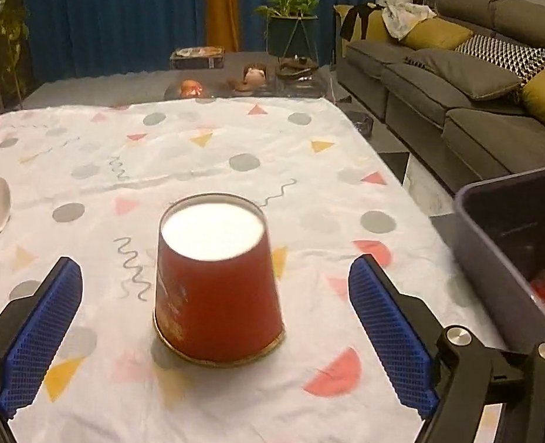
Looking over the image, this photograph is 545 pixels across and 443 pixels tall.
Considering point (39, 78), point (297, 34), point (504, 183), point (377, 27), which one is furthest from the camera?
point (39, 78)

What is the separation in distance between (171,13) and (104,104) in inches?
42.38

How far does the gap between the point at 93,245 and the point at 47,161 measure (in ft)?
0.598

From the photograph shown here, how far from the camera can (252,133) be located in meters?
0.438

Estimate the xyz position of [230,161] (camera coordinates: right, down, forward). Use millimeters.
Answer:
(-44, -63, 378)

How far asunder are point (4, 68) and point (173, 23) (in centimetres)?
152.7

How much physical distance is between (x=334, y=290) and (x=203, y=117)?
0.320 metres

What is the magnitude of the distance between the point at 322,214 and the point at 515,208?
0.635 ft

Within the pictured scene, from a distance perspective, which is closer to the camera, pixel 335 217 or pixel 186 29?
pixel 335 217

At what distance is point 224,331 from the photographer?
180 millimetres

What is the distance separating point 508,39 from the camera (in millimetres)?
1651

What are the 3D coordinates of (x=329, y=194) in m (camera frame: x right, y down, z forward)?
(0.055, -0.025, 0.342)

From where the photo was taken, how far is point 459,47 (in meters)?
1.804

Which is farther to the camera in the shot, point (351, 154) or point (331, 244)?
point (351, 154)

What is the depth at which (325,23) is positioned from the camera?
291.0 centimetres

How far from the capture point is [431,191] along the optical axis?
1506mm

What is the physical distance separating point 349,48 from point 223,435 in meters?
2.548

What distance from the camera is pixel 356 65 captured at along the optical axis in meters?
2.224

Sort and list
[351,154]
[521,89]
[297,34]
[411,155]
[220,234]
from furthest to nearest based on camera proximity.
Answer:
1. [411,155]
2. [521,89]
3. [297,34]
4. [351,154]
5. [220,234]

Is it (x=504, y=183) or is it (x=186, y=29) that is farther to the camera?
(x=186, y=29)

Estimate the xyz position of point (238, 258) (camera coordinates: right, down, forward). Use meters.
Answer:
(-0.014, 0.016, 0.156)

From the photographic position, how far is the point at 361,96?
2.262 meters

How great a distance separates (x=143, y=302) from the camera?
0.228 meters
